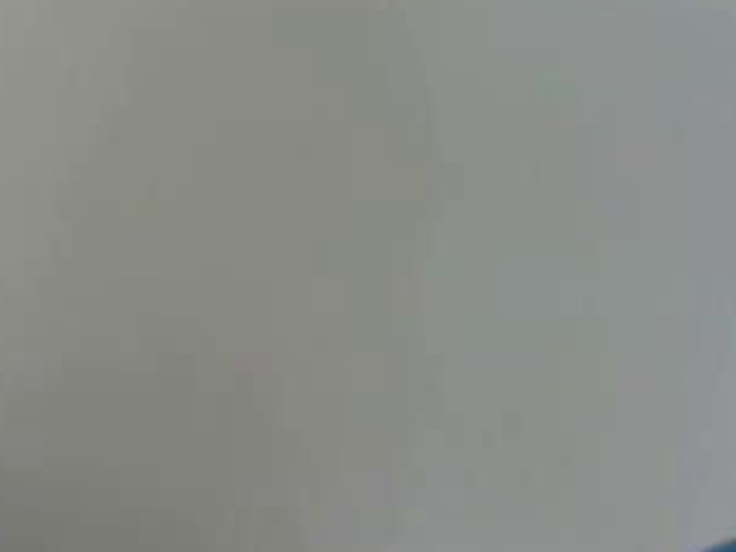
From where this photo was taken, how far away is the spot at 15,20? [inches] 11.1
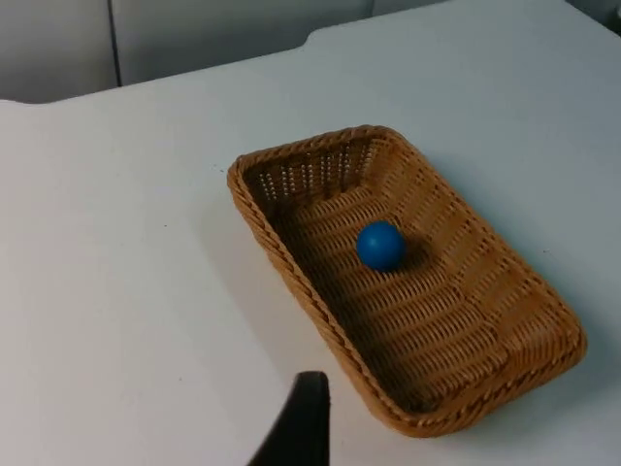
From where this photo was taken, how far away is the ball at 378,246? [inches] 20.6
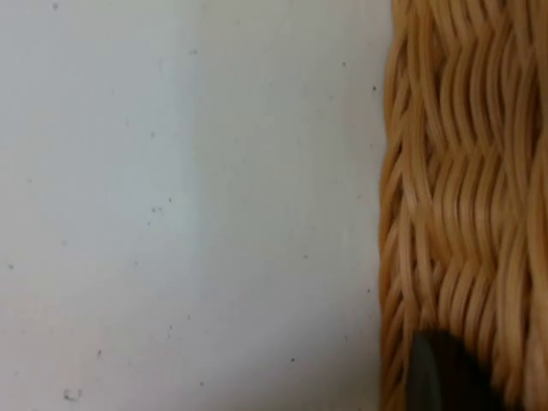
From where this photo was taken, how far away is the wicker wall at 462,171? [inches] 4.1
